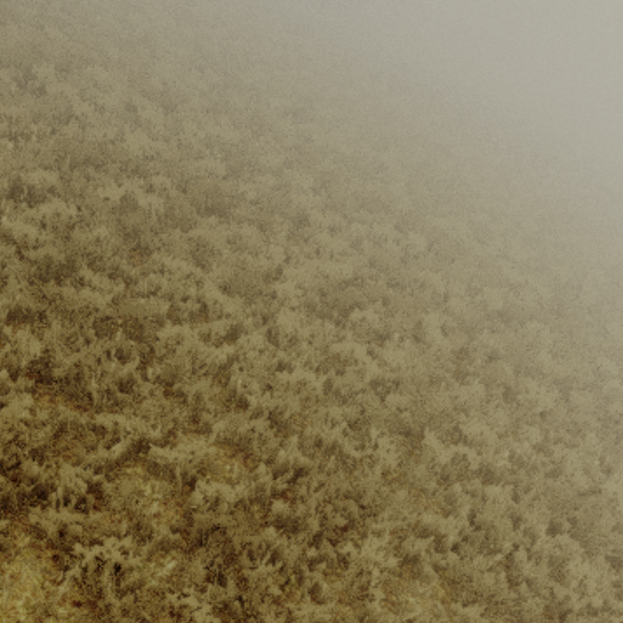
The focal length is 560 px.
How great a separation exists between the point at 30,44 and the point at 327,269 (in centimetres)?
926

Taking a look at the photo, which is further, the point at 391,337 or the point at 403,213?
the point at 403,213

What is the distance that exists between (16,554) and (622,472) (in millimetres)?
8005

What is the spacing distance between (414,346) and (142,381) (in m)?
4.26

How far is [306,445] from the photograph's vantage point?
21.0ft

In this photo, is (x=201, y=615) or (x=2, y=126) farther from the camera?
(x=2, y=126)

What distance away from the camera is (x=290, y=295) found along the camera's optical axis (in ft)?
28.7

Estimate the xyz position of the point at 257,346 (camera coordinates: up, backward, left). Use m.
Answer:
(-0.51, -7.56, 0.70)

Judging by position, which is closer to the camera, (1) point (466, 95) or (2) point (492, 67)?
(1) point (466, 95)

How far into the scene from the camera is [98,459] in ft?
17.0

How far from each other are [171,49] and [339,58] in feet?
43.4

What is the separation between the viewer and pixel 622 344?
12.1 m

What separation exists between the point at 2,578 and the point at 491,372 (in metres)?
7.29

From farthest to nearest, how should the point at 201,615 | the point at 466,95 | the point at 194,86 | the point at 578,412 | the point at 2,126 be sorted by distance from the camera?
the point at 466,95 > the point at 194,86 > the point at 2,126 > the point at 578,412 > the point at 201,615

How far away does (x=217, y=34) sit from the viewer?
23.5m

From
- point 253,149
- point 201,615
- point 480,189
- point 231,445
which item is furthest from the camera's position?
point 480,189

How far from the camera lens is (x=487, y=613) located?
4947 mm

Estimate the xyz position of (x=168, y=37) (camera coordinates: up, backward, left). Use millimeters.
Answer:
(8573, -20038, 4495)

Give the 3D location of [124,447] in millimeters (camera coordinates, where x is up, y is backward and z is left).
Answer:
(-1355, -5457, 1814)

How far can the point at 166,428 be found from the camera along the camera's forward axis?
5.59 meters
